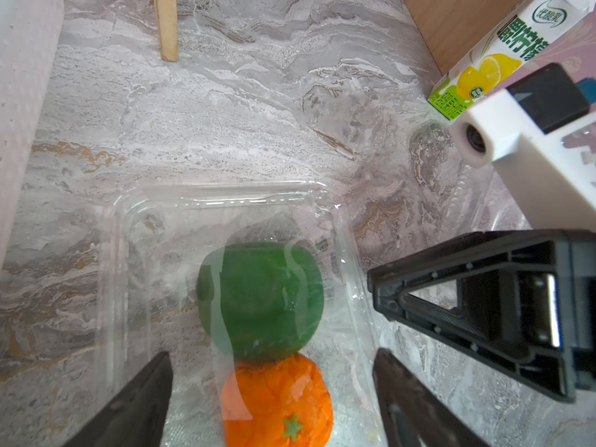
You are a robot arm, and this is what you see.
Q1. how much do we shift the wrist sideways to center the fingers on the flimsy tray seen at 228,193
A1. Left by 3.7 centimetres

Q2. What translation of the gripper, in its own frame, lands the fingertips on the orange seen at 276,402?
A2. Right by 0.2 centimetres; down by 5.6 centimetres; forward by 1.7 centimetres

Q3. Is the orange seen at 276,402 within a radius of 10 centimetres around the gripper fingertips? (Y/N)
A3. Y

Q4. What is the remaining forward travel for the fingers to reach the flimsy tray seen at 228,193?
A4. ~13.1 centimetres

